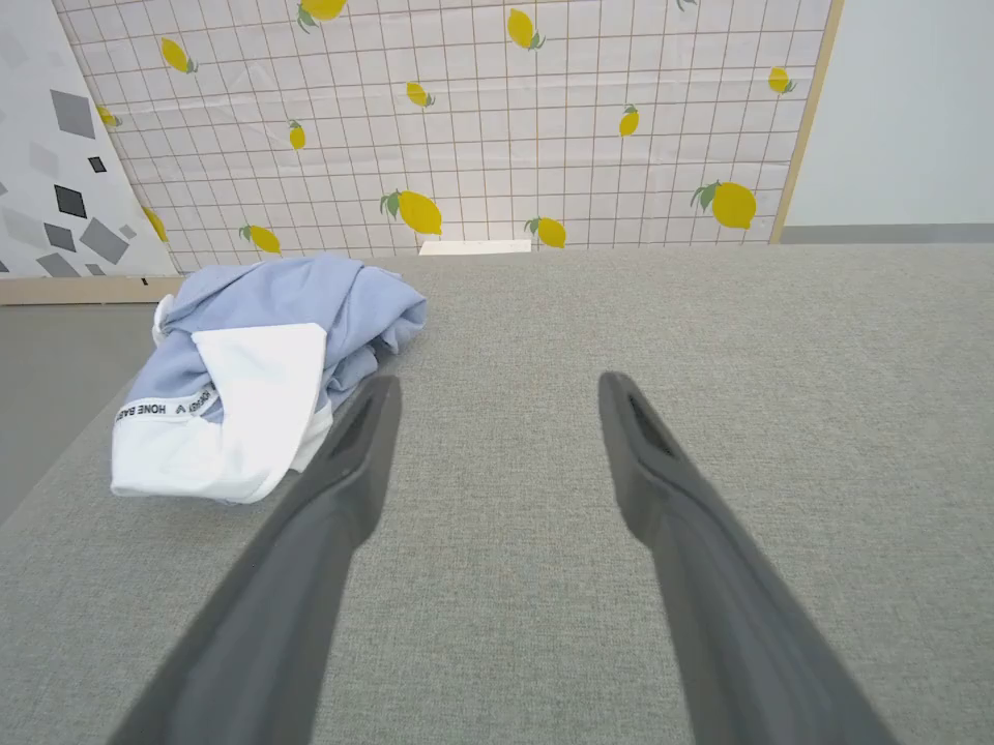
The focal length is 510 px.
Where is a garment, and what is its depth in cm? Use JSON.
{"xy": [270, 329], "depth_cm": 27.1}
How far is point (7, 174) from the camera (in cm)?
100.2
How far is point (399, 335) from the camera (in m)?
0.334
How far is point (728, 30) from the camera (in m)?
0.761
